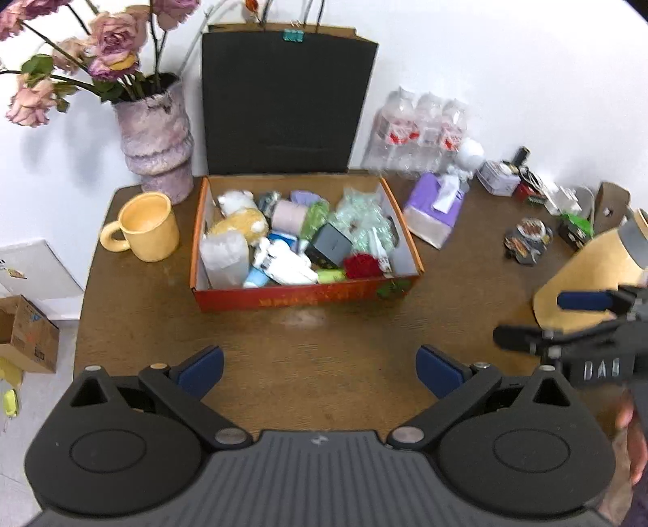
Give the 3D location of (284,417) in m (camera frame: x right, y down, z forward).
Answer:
(-0.049, 0.189, 0.364)

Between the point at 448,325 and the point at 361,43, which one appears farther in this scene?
the point at 448,325

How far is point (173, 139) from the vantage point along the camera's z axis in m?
0.42

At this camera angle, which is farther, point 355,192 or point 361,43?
point 355,192

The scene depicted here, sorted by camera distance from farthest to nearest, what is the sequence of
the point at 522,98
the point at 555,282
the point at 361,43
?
the point at 522,98 → the point at 555,282 → the point at 361,43

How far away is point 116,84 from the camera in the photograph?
0.30 m

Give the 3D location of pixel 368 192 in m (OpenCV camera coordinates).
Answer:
(0.092, -0.160, 0.583)

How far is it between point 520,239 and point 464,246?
0.628ft

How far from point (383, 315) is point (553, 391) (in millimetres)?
405

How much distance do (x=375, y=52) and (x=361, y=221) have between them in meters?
0.28

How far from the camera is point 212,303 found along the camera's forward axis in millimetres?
406

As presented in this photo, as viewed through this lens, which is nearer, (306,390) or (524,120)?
(306,390)

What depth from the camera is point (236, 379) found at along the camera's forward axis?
38.4 centimetres

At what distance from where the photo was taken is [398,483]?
0.04m

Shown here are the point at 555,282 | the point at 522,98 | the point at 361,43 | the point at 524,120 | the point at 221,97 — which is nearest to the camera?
the point at 361,43

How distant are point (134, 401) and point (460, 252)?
24.22 inches

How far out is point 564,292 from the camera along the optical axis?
0.21 metres

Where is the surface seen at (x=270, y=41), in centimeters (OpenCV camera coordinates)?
(-7.2, -32.2, 32.7)

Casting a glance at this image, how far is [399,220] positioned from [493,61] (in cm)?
44.9

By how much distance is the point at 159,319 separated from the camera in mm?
413

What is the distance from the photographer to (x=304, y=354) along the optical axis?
42.0cm

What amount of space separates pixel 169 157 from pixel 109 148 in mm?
210

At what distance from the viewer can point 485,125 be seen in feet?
2.04
